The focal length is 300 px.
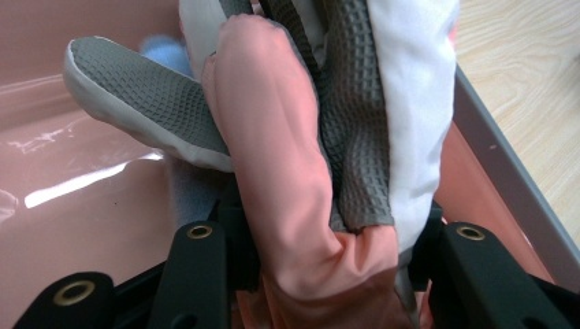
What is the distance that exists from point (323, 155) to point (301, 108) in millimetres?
12

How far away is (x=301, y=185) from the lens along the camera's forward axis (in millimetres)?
65

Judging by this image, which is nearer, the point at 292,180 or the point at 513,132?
the point at 292,180

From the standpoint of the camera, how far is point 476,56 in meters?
0.285

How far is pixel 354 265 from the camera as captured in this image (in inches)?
2.65

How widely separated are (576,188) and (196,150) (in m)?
0.351

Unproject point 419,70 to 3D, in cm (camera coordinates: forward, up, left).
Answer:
(6.2, 2.0, -2.7)

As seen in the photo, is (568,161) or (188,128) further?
(568,161)

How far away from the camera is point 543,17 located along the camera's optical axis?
1.205 ft

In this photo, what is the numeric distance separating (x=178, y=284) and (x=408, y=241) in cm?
5.4

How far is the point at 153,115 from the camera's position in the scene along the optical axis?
82 mm

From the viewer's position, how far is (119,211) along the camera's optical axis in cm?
14.1

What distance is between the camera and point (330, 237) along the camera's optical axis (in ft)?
0.223

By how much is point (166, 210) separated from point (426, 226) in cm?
12.1

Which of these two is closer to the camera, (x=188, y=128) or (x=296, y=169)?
(x=296, y=169)

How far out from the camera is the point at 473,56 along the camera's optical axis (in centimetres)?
28.4

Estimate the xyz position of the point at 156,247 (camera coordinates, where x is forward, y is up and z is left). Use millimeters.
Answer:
(143, -40, 64)
